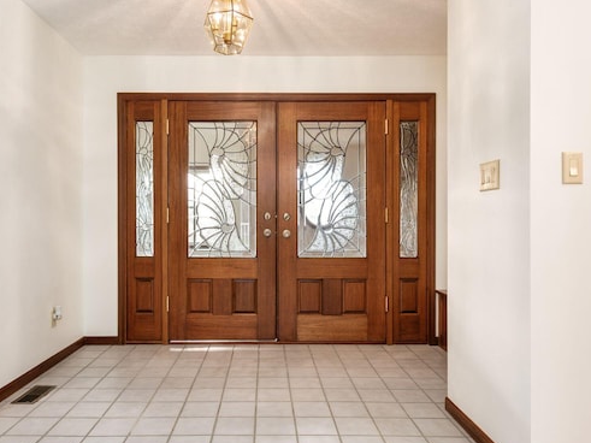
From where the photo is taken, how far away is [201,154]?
4307mm

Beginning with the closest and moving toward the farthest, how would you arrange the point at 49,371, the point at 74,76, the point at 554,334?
the point at 554,334
the point at 49,371
the point at 74,76

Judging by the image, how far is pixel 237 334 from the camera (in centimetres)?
429

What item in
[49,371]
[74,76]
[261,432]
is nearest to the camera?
[261,432]

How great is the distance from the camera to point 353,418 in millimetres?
2660

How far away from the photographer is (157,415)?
2666 millimetres

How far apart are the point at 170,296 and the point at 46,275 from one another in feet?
3.47

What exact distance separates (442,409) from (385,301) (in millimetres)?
1559

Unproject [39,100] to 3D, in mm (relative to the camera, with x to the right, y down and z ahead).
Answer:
(-1793, -845, 3456)

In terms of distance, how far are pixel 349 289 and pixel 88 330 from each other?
229 cm

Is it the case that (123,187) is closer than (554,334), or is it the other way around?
(554,334)

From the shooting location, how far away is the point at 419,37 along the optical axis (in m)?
3.96

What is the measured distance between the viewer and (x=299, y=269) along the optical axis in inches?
170

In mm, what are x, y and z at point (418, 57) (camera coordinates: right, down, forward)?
(1054, -1412, 4369)

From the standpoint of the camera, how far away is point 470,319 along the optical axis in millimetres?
2490

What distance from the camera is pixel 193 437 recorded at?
239 cm

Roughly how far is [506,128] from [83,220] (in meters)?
3.47

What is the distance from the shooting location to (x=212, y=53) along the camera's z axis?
4.25 metres

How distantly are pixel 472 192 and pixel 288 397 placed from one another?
62.4 inches

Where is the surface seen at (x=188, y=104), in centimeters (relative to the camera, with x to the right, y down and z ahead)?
(-92, -101, 429)

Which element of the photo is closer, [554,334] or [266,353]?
[554,334]

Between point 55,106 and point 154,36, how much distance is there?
3.03 feet

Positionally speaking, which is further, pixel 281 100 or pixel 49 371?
pixel 281 100
